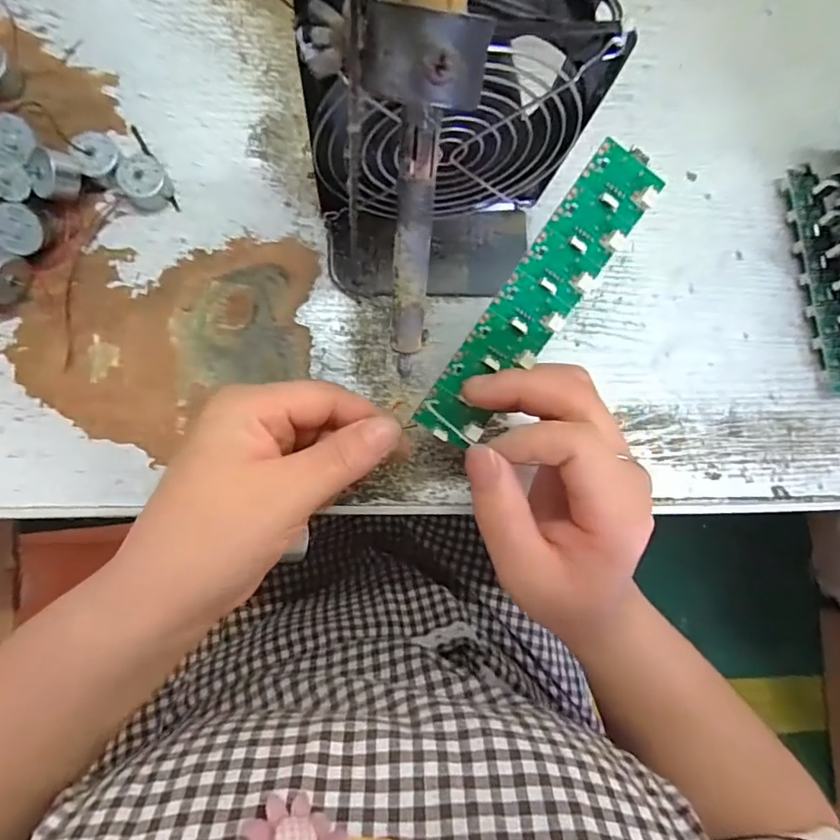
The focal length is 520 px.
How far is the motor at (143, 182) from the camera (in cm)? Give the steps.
Edge pixels: (115, 182), (172, 182)
Real size ≈ 2.9 cm
Size in pixels = 172 - 115 = 57 px
Depth = focal length * real size / size in pixels = 520 * 2.9 / 57 = 26.5 cm
